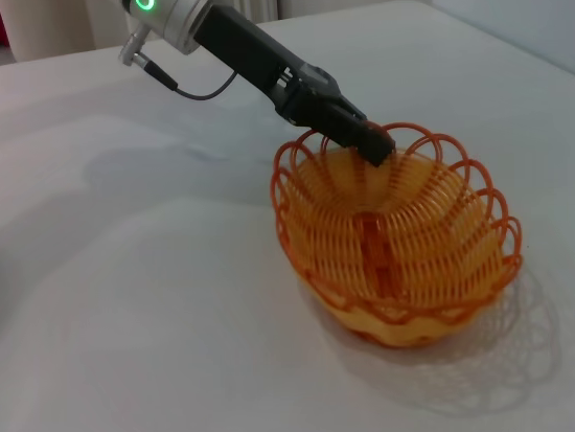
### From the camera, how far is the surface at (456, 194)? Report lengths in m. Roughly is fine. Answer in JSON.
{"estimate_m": 0.36}

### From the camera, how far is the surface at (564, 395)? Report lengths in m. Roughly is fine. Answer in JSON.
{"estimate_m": 0.28}

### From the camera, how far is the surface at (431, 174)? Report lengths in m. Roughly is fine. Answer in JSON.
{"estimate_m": 0.38}

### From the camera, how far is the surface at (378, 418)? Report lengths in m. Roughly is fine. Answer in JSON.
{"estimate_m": 0.27}

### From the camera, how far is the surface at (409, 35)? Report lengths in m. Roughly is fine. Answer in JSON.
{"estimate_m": 0.67}

